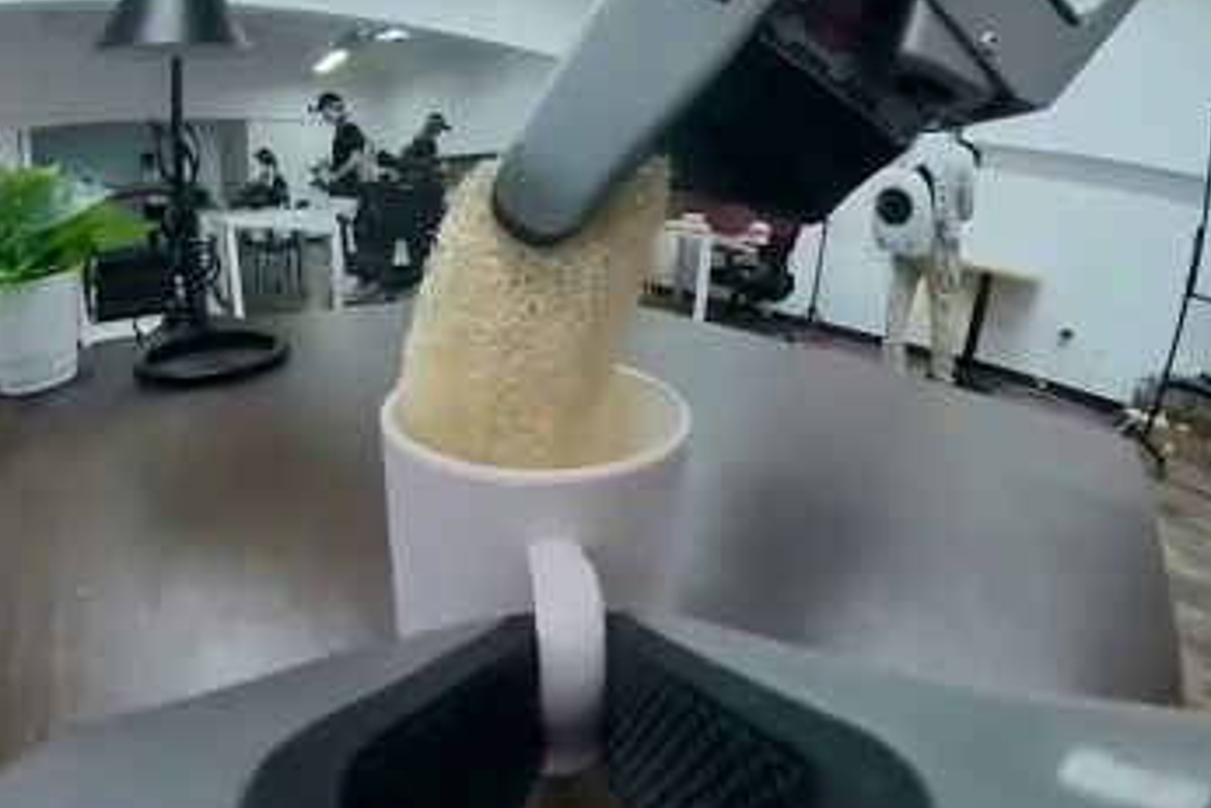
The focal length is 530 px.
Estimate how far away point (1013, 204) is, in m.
2.519
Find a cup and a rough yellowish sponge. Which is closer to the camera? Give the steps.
Cup: pixel (519, 550), depth ≈ 11.3 cm
Rough yellowish sponge: pixel (519, 334), depth ≈ 13.4 cm
Depths: 11.3 < 13.4
Answer: cup
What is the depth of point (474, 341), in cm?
13.5
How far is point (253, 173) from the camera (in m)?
4.063
